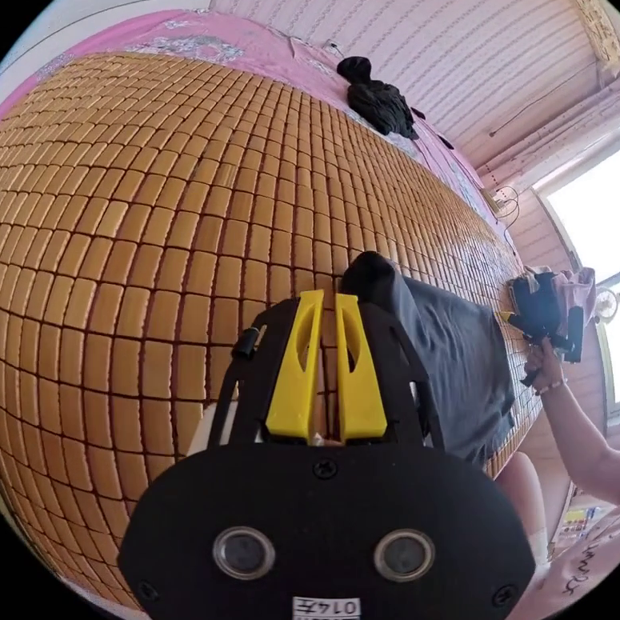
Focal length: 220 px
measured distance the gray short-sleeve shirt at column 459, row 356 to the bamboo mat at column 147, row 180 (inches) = 16.6
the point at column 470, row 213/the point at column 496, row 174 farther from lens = point at column 496, row 174
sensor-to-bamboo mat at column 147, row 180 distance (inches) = 6.0
